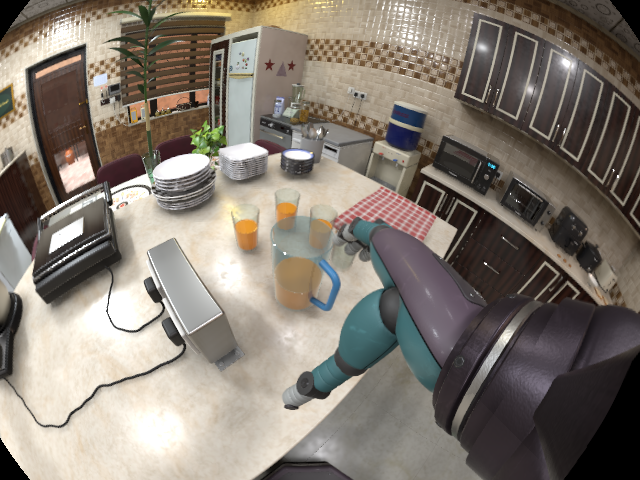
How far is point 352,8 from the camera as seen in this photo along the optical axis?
156.2 cm

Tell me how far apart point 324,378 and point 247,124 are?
2983mm

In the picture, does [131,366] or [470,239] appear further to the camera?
[470,239]

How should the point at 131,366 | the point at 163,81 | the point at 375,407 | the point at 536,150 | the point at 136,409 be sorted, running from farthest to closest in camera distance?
the point at 163,81 → the point at 536,150 → the point at 375,407 → the point at 131,366 → the point at 136,409

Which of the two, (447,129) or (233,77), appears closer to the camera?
(447,129)

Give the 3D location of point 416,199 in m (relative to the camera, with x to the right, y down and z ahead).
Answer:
(0.772, -0.324, 1.685)

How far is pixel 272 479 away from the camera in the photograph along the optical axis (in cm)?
55.8

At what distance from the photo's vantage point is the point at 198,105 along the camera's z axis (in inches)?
118.40

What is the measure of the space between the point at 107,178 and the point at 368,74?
2.61m

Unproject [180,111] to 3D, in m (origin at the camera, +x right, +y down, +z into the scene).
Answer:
(-2.200, -2.026, 2.702)

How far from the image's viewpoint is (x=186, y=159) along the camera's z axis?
2.398 feet

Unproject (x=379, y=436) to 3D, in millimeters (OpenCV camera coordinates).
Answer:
(343, 1133, 930)

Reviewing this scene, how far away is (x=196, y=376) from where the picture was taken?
329 millimetres

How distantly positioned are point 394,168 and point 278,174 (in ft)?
4.82

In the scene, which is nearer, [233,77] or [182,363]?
[182,363]

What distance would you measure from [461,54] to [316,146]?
1738 mm

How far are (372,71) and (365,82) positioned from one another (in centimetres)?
15.4

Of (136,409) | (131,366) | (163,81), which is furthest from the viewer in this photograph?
(163,81)

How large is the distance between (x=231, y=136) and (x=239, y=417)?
3.35 m

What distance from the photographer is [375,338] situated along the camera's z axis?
0.09m

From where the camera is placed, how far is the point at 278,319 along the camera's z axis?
1.509 ft

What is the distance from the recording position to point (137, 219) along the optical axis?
2.009 feet

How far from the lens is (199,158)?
73.5 centimetres
